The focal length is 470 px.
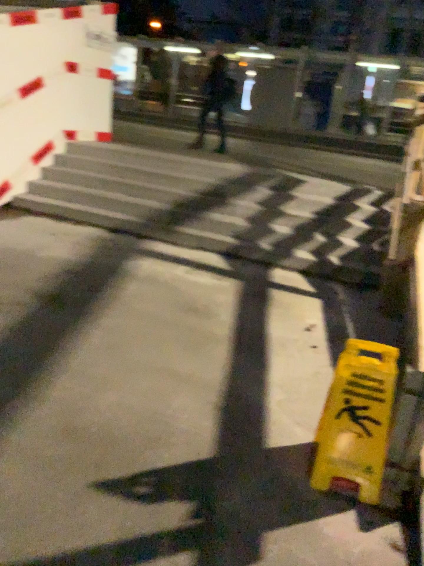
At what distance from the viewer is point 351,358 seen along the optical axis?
2035mm

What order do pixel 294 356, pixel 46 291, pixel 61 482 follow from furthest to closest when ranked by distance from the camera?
pixel 46 291 > pixel 294 356 > pixel 61 482

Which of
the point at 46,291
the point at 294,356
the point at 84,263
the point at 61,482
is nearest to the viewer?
the point at 61,482

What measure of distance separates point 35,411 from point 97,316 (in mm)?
1179

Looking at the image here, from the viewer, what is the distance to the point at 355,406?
2.00 m

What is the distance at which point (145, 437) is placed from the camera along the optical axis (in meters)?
2.16

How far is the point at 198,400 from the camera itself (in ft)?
8.30

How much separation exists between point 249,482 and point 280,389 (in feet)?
2.73

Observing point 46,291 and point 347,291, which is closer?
point 46,291

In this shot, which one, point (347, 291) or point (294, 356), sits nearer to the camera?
point (294, 356)

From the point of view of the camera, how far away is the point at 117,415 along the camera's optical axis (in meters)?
2.30

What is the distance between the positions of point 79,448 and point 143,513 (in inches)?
17.5

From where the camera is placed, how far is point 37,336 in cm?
296

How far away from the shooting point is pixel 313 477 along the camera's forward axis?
1984 mm

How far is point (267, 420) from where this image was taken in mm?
2441

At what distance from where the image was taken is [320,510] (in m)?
1.88

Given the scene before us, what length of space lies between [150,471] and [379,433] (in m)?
0.97

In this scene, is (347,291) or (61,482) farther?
(347,291)

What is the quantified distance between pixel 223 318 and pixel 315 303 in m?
1.02

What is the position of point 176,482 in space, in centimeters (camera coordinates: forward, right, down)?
(192, -14, 83)

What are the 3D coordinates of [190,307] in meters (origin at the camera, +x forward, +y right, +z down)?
(3.79, -0.17, 0.24)

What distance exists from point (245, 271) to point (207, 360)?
2.06 meters

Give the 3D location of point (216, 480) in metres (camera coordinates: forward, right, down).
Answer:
(1.97, 0.02, 0.84)
